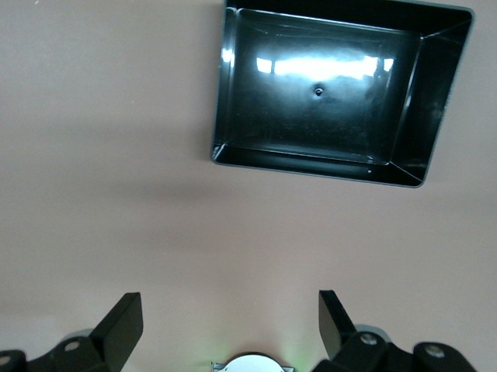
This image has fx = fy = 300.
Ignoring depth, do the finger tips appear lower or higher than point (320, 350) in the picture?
Higher.
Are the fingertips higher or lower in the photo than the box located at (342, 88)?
Lower.
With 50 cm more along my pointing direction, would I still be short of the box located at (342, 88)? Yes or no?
No.
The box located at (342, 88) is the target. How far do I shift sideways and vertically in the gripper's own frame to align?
Right by 0.168 m and up by 0.185 m.
